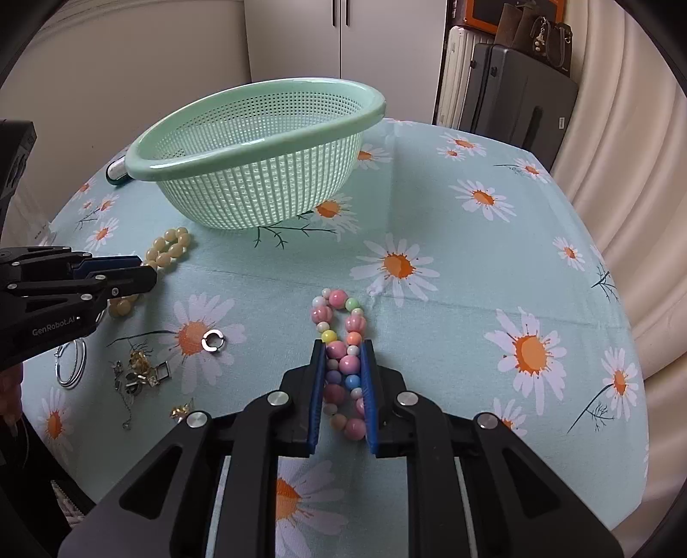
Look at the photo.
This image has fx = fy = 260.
What's the straight distance from the spot at pixel column 384, row 165 over to the basket at pixel column 258, row 146? Reply in plain English.
Answer: As the crow flies, the spot at pixel column 384, row 165 to the basket at pixel column 258, row 146 is 0.168 meters.
